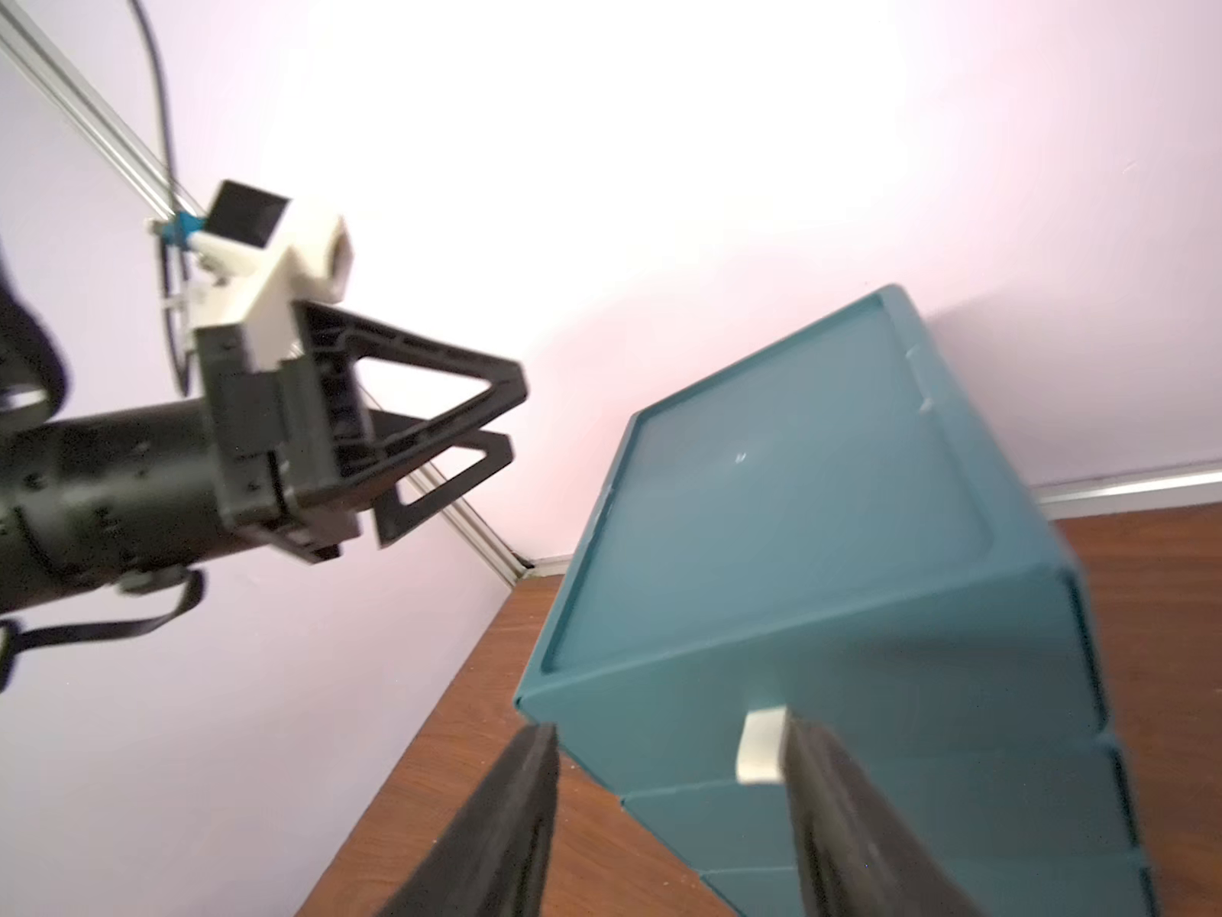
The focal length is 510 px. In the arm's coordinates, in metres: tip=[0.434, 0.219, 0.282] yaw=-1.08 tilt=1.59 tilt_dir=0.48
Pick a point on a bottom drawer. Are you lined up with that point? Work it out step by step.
Bottom drawer: at (1043, 881)
Going straight down, the gripper lands at: (760, 866)
Offset right in the picture ≈ 0.052 m
Offset up in the picture ≈ 0.048 m (measured in the arm's xy plane; from this camera angle, the point appears below the landing spot)
Picture right, in the arm's axes = (cos(yaw), sin(yaw)) = (cos(-1.08), sin(-1.08)) = (0.471, -0.882)
Picture up, in the arm's axes = (-sin(yaw), cos(yaw)) = (0.882, 0.471)
Move = offset right · picture right + offset up · picture up = 0.052 · (0.471, -0.882) + 0.048 · (0.882, 0.471) = (0.067, -0.023) m
New position = tip + move = (0.434, 0.219) + (0.067, -0.023) = (0.501, 0.196) m
Distance to move = √(0.067² + (-0.023)²) = 0.071 m
Lined up (within 0.02 m)? 0.071 ≥ 0.02, so no
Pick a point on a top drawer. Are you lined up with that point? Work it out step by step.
Top drawer: at (925, 698)
Going straight down, the gripper lands at: (760, 866)
Offset right in the picture ≈ 0.046 m
Offset up in the picture ≈ 0.045 m
Picture right, in the arm's axes = (cos(yaw), sin(yaw)) = (cos(-1.08), sin(-1.08)) = (0.471, -0.882)
Picture up, in the arm's axes = (-sin(yaw), cos(yaw)) = (0.882, 0.471)
Move = offset right · picture right + offset up · picture up = 0.046 · (0.471, -0.882) + 0.045 · (0.882, 0.471) = (0.061, -0.019) m
New position = tip + move = (0.434, 0.219) + (0.061, -0.019) = (0.495, 0.200) m
Distance to move = √(0.061² + (-0.019)²) = 0.064 m
Lined up (within 0.02 m)? 0.064 ≥ 0.02, so no
